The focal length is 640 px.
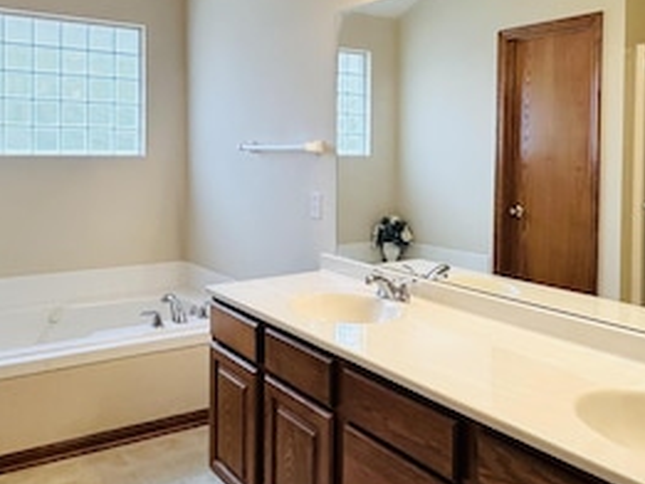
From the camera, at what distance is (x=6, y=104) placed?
366 cm

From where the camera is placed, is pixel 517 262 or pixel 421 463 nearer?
pixel 421 463

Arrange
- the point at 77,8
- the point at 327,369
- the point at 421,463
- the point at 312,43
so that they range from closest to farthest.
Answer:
the point at 421,463, the point at 327,369, the point at 312,43, the point at 77,8

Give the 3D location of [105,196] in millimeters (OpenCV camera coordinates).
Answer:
(-1366, -310, 3957)

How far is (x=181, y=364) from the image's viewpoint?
310 centimetres

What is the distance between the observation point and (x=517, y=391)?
55.7 inches

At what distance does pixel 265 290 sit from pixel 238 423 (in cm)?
46

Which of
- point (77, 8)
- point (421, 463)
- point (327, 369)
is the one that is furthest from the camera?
point (77, 8)

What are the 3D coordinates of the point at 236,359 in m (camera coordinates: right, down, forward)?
(-0.30, 0.38, 2.22)

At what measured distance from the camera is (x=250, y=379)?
2.14 meters

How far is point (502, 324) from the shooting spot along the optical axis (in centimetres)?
193

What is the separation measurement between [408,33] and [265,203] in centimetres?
131

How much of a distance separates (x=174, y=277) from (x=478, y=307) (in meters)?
2.64

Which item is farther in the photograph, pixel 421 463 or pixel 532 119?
pixel 532 119

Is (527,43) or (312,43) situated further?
(312,43)

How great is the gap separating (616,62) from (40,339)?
3.26 meters

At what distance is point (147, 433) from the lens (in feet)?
9.97

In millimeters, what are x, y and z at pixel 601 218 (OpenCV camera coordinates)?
(763, -77, 1760)

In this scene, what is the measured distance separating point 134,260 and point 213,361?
1.94 meters

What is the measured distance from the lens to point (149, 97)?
158 inches

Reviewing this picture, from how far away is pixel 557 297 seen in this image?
1.86 meters

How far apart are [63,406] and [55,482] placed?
307 mm

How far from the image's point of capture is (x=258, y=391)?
2111mm
